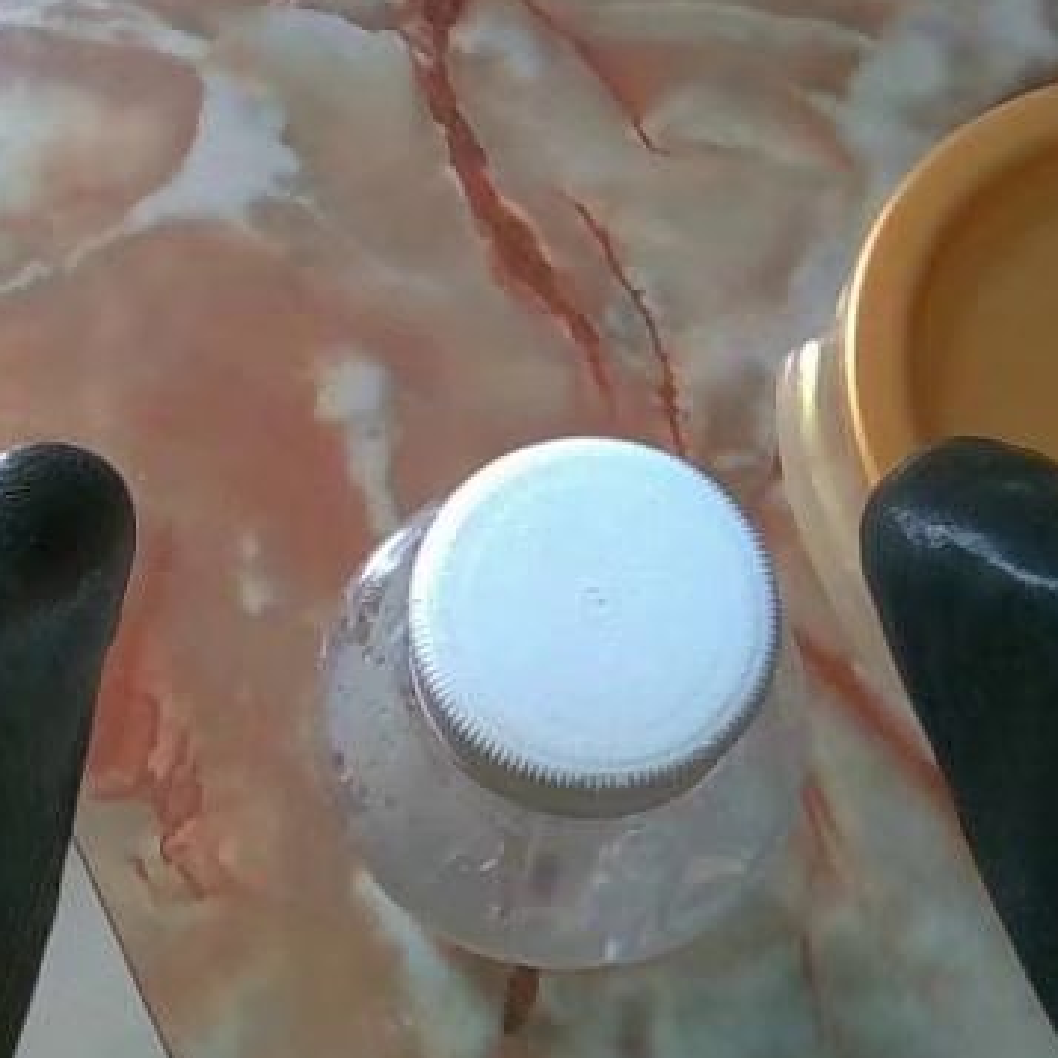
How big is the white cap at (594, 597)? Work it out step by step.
Real size ≈ 3.0 cm
Edge pixels: (594, 440), (594, 813)
Apparent size = 813 - 440 = 373 px
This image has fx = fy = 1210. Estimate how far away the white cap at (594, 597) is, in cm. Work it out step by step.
Distance from the camera = focal length × real size / apparent size = 1210 × 3.0 / 373 = 9.7 cm
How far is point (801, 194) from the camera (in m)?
0.266
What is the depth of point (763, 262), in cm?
25.9
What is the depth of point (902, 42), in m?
0.283
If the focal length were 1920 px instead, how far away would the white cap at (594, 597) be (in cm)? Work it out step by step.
Distance from the camera = focal length × real size / apparent size = 1920 × 3.0 / 373 = 15.4 cm
